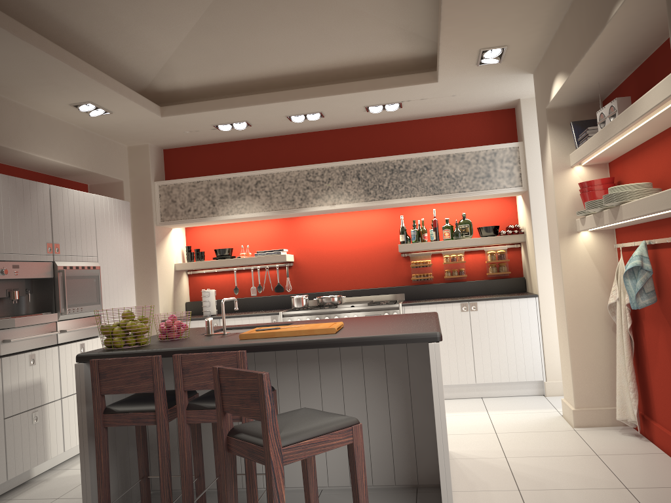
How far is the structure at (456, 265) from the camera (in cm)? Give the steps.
Endpoints: (454, 249), (454, 280)
Real span ≈ 35.0 cm
Span in the image = 280 − 249 = 31 px
Focal length ≈ 580 px
Distance = focal length × real span ÷ span in the image = 580 × 35.0 ÷ 31 = 654.8 cm
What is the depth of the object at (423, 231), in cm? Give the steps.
Endpoints: (422, 218), (425, 242)
Real span ≈ 27.3 cm
Span in the image = √((425 − 422)² + (242 − 218)²) = 24 px
Distance = focal length × real span ÷ span in the image = 580 × 27.3 ÷ 24 = 659.8 cm
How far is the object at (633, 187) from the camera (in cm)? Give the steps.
Endpoints: (608, 189), (652, 184)
Real span ≈ 28.2 cm
Span in the image = √((652 − 608)² + (189 − 184)²) = 44 px
Distance = focal length × real span ÷ span in the image = 580 × 28.2 ÷ 44 = 371.7 cm
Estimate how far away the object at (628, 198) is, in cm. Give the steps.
Endpoints: (602, 199), (654, 193)
Real span ≈ 33.2 cm
Span in the image = √((654 − 602)² + (199 − 193)²) = 52 px
Distance = focal length × real span ÷ span in the image = 580 × 33.2 ÷ 52 = 370.3 cm
